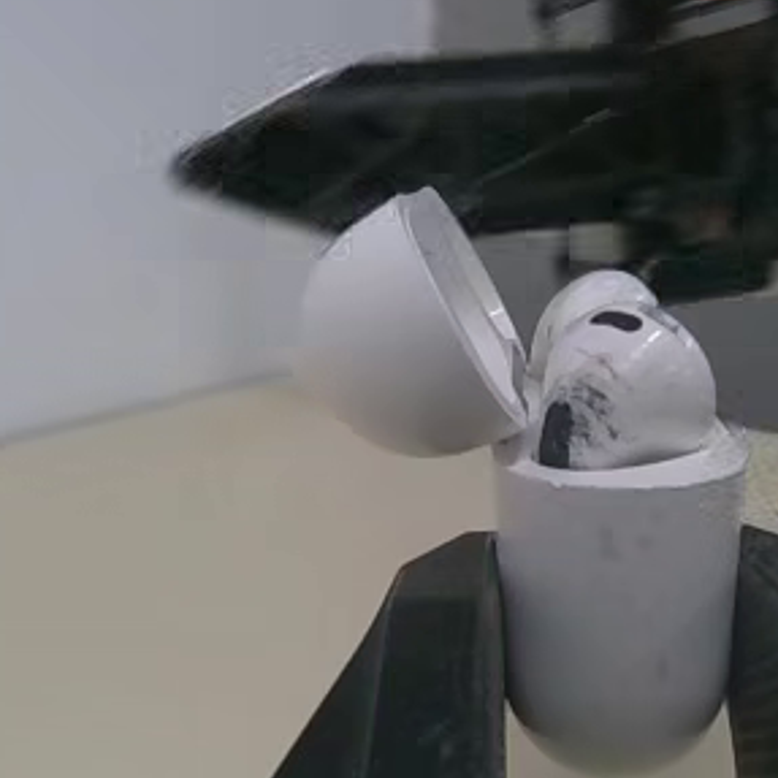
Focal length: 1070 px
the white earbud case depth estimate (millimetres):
82
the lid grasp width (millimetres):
18
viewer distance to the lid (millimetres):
83
